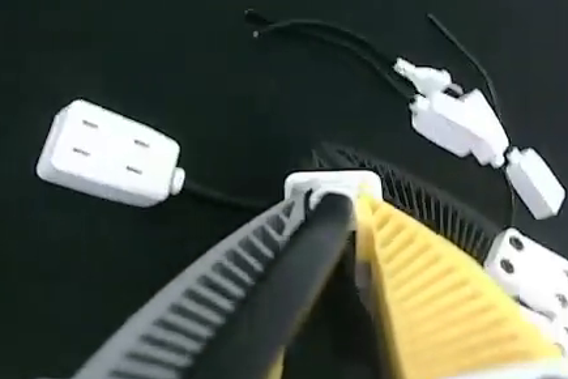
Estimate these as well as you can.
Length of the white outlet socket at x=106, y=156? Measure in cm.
5.7 centimeters.
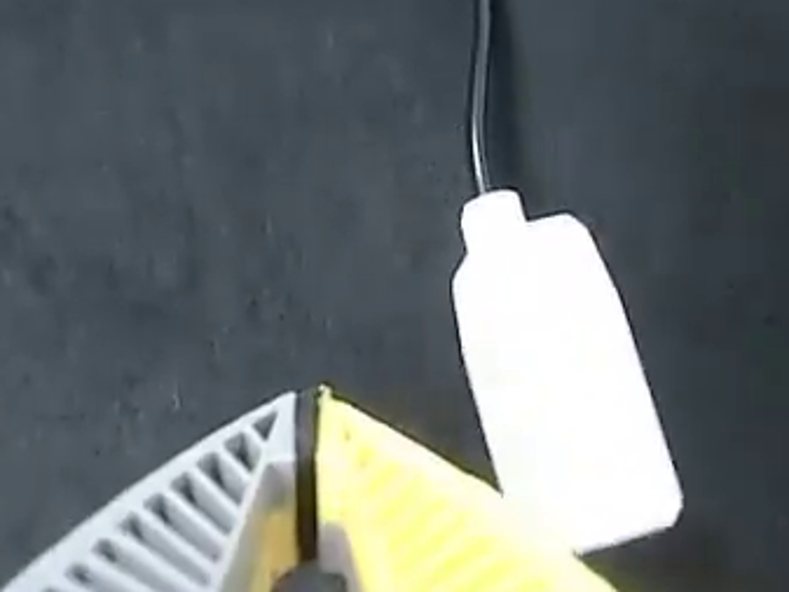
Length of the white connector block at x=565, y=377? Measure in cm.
5.9 centimeters.
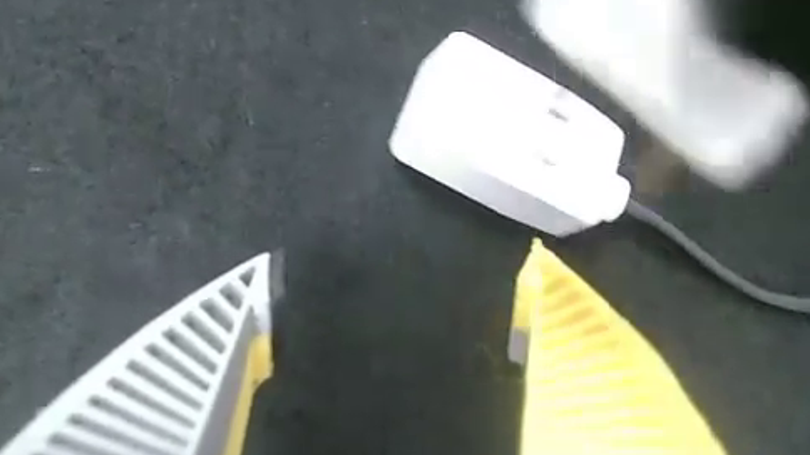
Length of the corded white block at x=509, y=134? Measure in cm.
5.8 centimeters.
